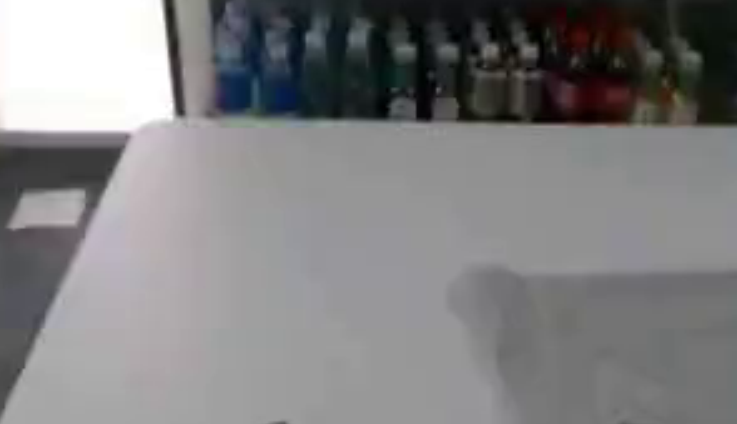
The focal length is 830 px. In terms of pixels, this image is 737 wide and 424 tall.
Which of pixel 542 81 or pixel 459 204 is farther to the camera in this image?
pixel 542 81

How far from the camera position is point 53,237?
184.0cm

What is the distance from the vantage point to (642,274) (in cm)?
48.9

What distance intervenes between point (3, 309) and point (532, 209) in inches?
53.58

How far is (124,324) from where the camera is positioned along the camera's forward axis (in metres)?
0.440

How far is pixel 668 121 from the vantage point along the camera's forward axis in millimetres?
1489

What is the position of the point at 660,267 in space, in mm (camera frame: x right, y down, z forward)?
(179, 34, 497)

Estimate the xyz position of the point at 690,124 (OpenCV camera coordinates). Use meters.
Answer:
(0.583, -0.159, 1.474)

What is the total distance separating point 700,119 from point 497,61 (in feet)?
1.354

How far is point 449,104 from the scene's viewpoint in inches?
56.67

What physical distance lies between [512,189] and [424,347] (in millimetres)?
185

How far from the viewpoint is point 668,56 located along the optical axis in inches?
58.07

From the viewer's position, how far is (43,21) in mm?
2011

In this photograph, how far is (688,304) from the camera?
1.526ft

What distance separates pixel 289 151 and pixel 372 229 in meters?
0.121

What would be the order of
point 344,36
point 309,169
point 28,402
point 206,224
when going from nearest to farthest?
1. point 28,402
2. point 206,224
3. point 309,169
4. point 344,36

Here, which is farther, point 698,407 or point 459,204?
point 459,204

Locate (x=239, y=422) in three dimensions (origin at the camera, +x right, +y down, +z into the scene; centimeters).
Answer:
(-5.9, 9.7, 38.0)

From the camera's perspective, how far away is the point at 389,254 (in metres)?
0.501

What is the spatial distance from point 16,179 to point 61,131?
0.579ft

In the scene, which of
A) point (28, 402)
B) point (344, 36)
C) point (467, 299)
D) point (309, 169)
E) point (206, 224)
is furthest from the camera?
point (344, 36)

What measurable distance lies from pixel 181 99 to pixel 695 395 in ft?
3.565

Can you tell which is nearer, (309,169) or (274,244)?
(274,244)
